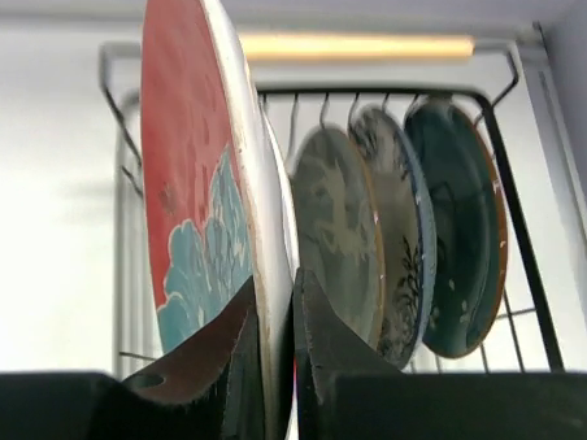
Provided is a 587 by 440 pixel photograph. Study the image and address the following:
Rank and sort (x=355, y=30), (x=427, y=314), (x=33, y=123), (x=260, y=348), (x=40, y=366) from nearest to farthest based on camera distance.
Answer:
(x=260, y=348), (x=427, y=314), (x=40, y=366), (x=33, y=123), (x=355, y=30)

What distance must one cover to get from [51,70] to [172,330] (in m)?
0.421

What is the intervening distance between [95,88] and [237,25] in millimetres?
173

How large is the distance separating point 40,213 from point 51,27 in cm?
21.4

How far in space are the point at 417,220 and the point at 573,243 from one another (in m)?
0.336

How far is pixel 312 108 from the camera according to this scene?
574mm

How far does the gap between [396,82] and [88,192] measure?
1.165 ft

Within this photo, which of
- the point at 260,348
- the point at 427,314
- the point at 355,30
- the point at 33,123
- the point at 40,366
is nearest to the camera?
the point at 260,348

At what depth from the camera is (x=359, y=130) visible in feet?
1.300

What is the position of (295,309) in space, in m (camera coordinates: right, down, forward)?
(0.000, 0.019, 0.112)

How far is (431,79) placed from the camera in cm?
59.8

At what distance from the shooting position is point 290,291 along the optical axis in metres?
0.122

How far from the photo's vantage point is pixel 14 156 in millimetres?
504

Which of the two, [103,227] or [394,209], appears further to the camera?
[103,227]

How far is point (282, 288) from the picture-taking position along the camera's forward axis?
11.5 centimetres

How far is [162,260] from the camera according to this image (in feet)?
0.782

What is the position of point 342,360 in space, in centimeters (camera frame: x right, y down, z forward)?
(0.8, 2.3, 8.3)

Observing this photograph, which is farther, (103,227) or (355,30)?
(355,30)

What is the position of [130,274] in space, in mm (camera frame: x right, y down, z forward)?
(-154, 51, 486)

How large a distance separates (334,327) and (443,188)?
0.983 ft

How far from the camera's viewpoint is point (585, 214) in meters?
0.584

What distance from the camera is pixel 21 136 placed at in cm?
51.2

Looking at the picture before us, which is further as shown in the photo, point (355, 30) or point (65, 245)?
point (355, 30)
